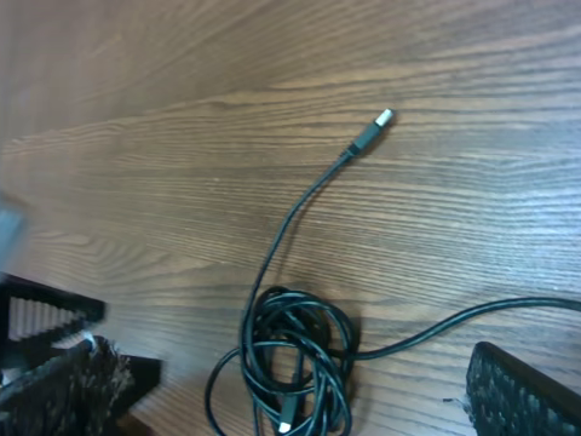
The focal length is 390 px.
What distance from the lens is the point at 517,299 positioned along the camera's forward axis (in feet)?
0.69

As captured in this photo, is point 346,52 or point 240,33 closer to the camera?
point 346,52

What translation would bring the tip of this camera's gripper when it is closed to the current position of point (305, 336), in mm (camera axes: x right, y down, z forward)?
(9, 49, 181)

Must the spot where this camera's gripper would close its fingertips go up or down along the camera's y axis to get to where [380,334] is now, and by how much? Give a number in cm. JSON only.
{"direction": "down", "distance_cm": 4.3}

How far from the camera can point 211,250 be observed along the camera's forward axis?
1.228 feet

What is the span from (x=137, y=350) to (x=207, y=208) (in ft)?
0.61

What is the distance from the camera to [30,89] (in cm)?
74.5

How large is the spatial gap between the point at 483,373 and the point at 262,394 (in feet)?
0.81

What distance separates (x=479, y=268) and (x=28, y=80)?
0.87 meters

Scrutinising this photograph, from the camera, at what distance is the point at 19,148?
75.0 cm

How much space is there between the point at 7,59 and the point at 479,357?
104.7cm

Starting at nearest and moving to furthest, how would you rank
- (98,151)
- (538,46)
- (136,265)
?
(538,46)
(136,265)
(98,151)

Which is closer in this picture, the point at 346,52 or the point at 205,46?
the point at 346,52

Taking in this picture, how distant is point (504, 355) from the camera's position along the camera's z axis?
0.08 m

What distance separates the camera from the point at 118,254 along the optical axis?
48.2 centimetres

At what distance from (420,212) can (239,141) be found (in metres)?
0.19

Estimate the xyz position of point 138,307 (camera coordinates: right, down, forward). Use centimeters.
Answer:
(-17.0, 10.0, 44.2)

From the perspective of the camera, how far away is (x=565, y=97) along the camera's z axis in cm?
20.6

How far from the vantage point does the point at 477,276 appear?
0.23m

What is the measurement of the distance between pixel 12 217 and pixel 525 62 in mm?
282

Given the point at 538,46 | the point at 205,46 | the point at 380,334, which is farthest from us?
the point at 205,46

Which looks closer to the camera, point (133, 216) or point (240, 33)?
point (240, 33)

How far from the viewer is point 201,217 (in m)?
0.39

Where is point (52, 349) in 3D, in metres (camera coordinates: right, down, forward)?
(-0.162, 0.090, 0.270)

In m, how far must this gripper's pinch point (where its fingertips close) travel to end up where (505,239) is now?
0.17

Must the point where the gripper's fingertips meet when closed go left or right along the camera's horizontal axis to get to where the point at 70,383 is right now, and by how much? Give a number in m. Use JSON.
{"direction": "left", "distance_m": 0.042}

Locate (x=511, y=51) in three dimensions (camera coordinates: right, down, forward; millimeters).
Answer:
(130, -98, 225)
